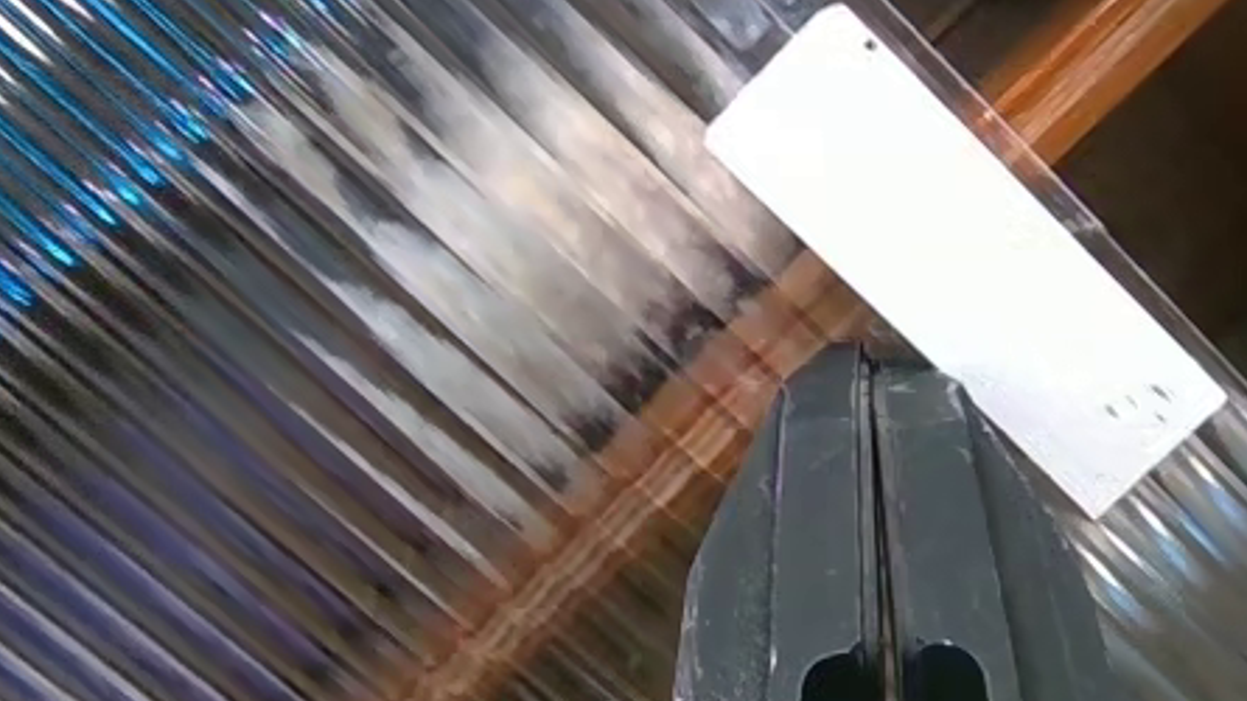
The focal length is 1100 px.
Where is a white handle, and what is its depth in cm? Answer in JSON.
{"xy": [959, 253], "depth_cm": 10.2}
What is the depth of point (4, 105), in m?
0.123
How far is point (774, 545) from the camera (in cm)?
7.7
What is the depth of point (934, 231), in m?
0.101
